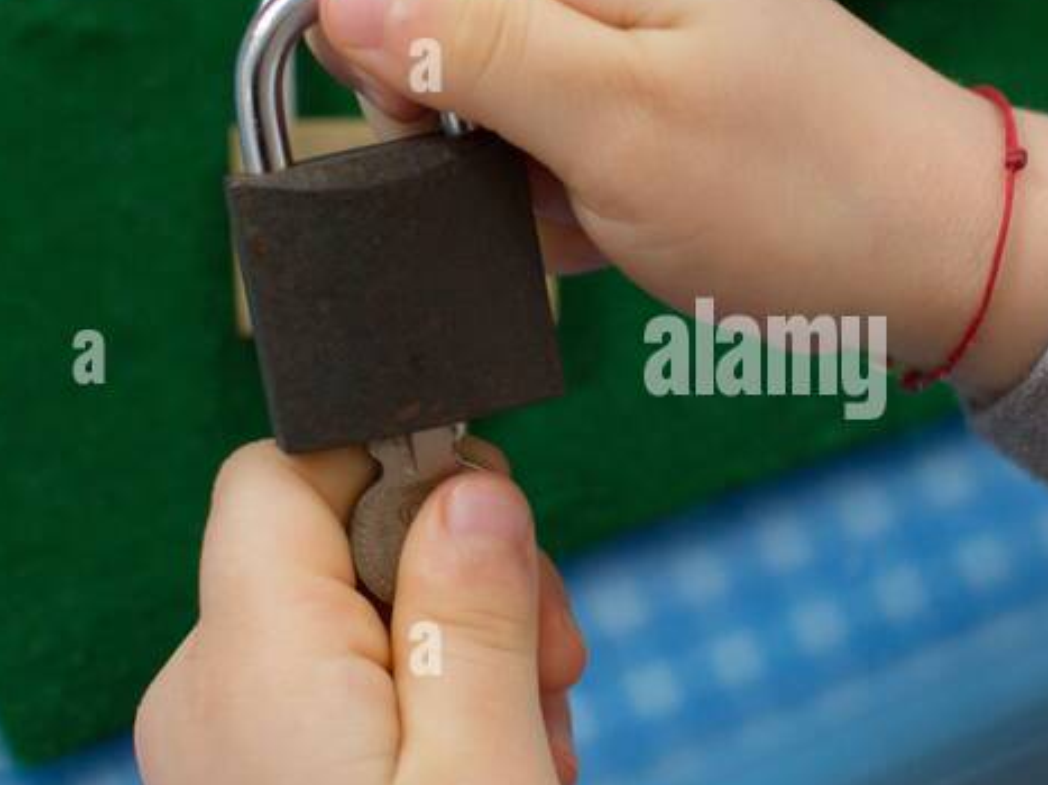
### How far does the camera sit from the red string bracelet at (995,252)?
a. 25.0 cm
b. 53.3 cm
b.

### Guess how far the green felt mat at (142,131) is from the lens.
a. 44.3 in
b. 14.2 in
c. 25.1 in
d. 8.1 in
c.

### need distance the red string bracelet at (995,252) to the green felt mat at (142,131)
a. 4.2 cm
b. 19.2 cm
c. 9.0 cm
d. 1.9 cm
b.

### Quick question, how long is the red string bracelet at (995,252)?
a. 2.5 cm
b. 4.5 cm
b.

